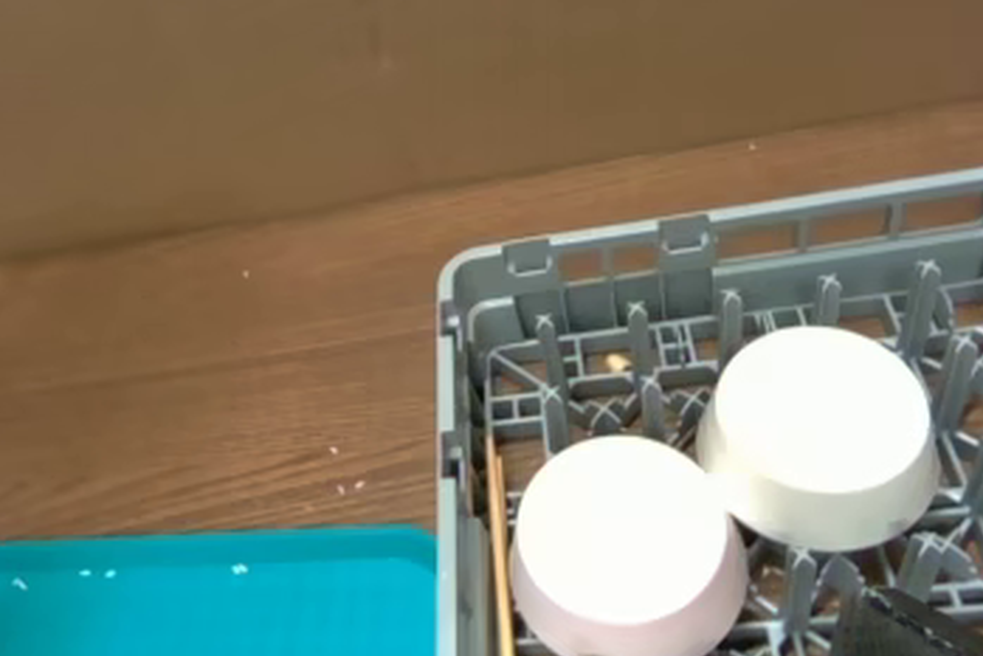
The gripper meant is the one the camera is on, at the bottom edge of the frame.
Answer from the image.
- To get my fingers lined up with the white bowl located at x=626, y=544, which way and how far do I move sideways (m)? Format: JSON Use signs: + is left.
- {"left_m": -0.102}
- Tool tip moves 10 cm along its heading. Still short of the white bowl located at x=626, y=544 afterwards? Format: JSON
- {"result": true}
